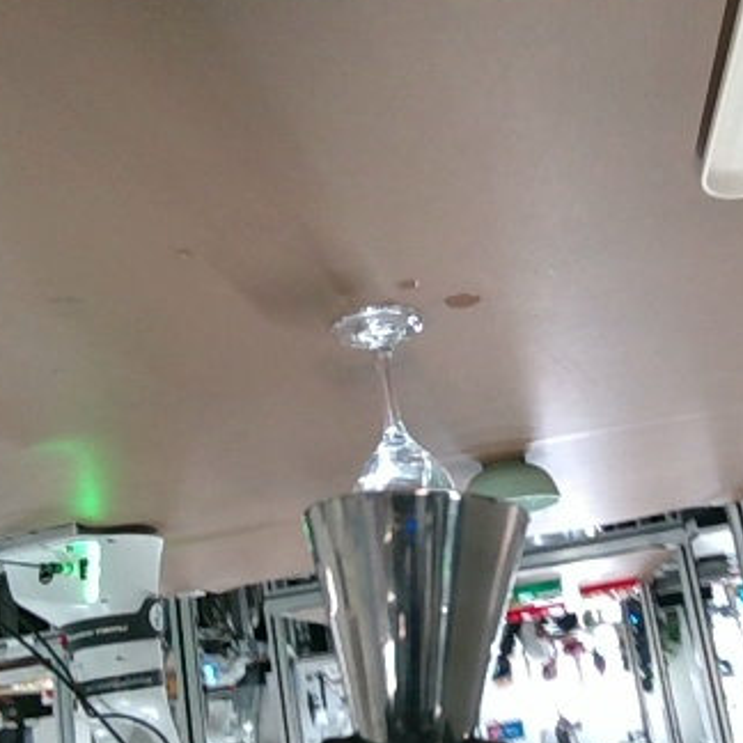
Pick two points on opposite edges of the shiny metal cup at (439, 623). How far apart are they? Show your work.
True size ≈ 4.2 cm
Endpoints: (410, 494), (466, 738)
Size in pixels = √((466 - 410)² + (738 - 494)²) = 250 px
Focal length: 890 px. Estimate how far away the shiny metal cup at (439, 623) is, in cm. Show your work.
Depth = focal length · true size / size in pixels = 890 · 4.2 / 250 = 15.0 cm
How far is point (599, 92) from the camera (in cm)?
42.5
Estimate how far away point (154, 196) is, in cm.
44.7
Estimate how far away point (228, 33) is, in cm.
34.7
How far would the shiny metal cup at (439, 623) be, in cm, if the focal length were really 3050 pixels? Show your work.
Depth = focal length · true size / size in pixels = 3050 · 4.2 / 250 = 51.2 cm
